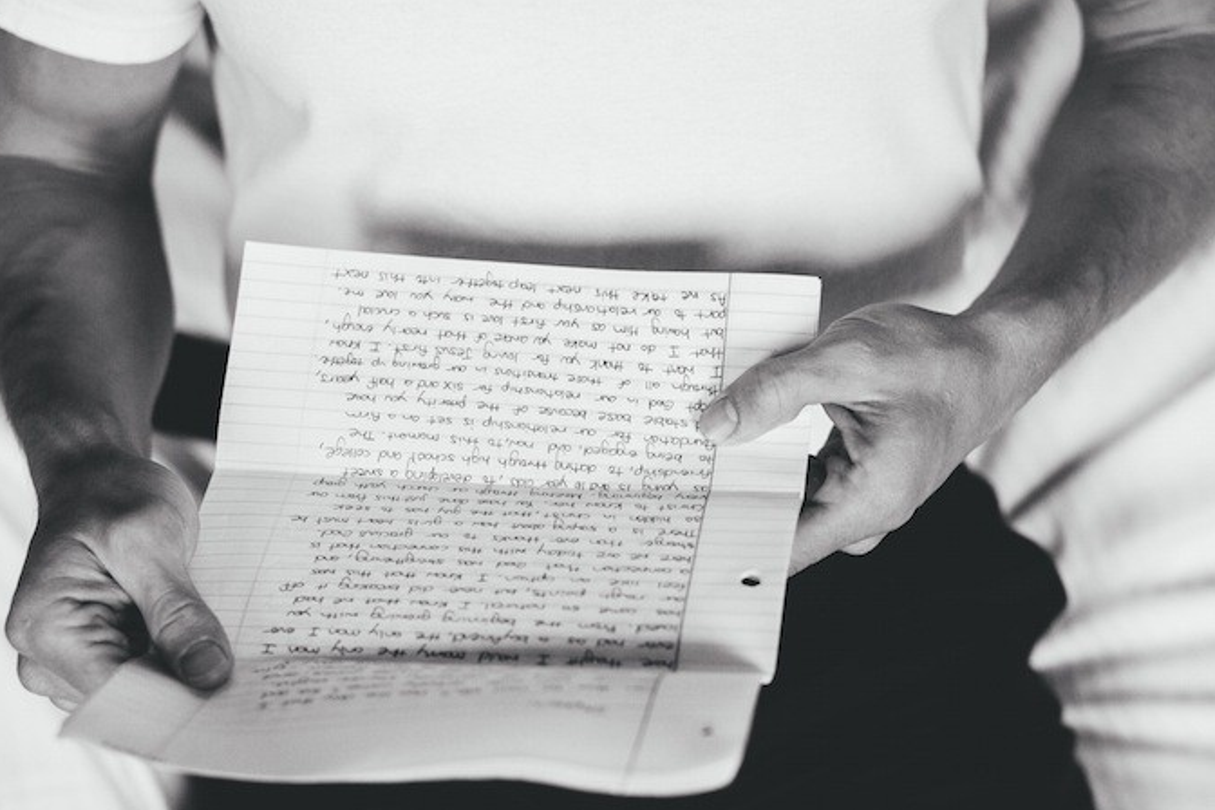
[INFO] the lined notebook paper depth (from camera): 28.2 inches
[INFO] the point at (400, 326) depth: 29.4 inches
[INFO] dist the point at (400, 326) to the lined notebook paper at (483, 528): 3.4 inches
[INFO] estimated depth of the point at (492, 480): 28.7 inches
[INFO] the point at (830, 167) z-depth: 31.9 inches
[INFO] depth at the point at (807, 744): 32.6 inches
